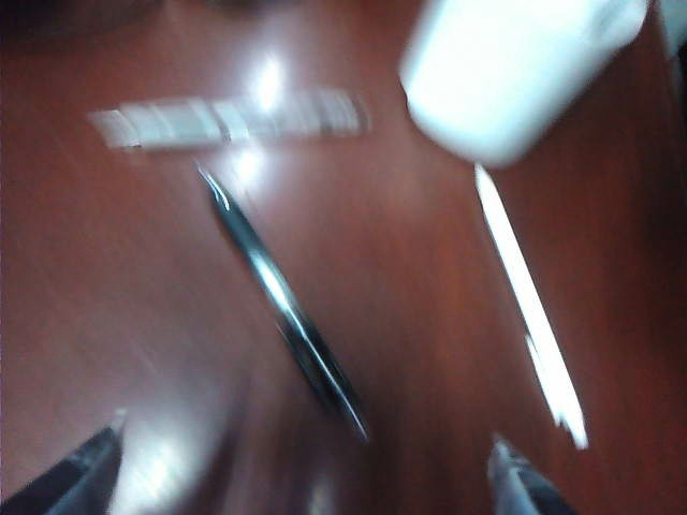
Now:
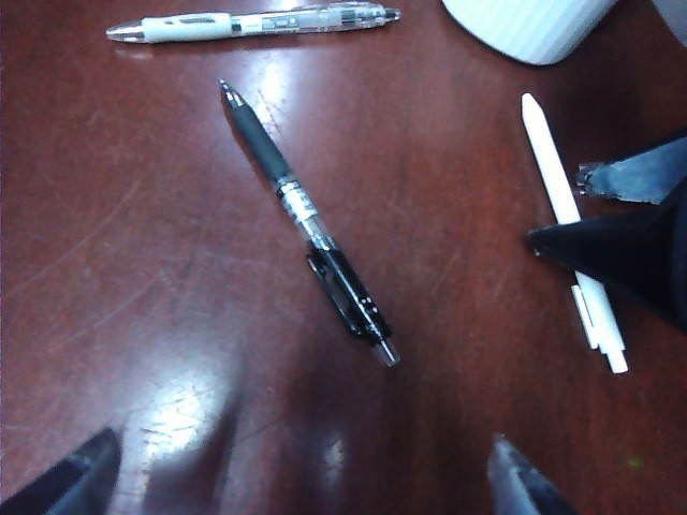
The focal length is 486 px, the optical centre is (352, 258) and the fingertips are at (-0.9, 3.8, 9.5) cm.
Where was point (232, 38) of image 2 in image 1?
[222, 146]
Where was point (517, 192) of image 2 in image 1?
[476, 259]
